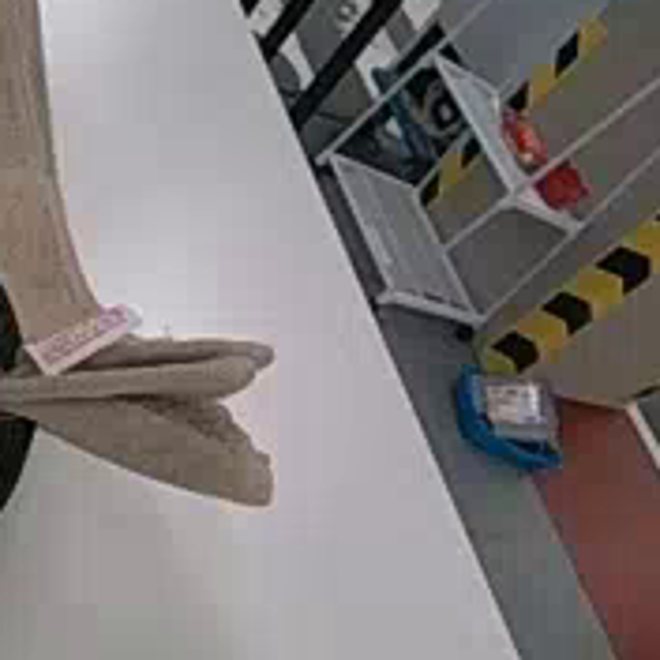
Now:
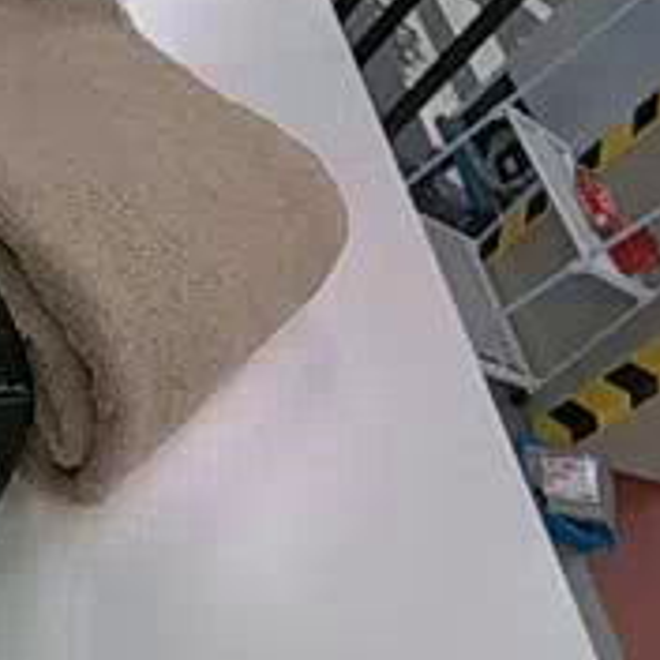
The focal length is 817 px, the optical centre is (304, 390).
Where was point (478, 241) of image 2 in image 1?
[418, 188]
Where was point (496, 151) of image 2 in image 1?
[432, 99]
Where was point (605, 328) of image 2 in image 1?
[539, 261]
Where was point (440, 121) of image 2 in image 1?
[376, 73]
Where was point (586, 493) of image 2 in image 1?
[531, 416]
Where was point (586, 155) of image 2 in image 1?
[514, 97]
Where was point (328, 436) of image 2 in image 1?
[208, 299]
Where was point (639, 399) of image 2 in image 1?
[575, 326]
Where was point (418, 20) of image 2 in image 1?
out of view
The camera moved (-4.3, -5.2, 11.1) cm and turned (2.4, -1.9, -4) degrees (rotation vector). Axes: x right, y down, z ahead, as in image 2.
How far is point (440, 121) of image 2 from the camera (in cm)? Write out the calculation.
In image 1: (376, 73)
Lens distortion: small
Without the rotation = (376, 73) rotated by (-2.4, 1.9, 4) degrees = (423, 117)
Shift in x = 423 - 440 = -17 px
Pixels from centre = 423 - 304 = 119 px
Depth = (focal length * move right - pixels from centre * move ahead) / shift = (817 * (-4.3) - 119 * 11.1) / (-17) = (-3513.1 - 1320.9) / (-17) = -4834 / (-17) = 284.4 cm
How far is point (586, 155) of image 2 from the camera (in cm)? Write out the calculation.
In image 1: (514, 97)
Lens distortion: small
Without the rotation = (514, 97) rotated by (-2.4, 1.9, 4) degrees = (559, 149)
Shift in x = 559 - 586 = -27 px
Pixels from centre = 559 - 304 = 255 px
Depth = (focal length * move right - pixels from centre * move ahead) / shift = (817 * (-4.3) - 255 * 11.1) / (-27) = (-3513.1 - 2830.5) / (-27) = -6343.6 / (-27) = 234.9 cm
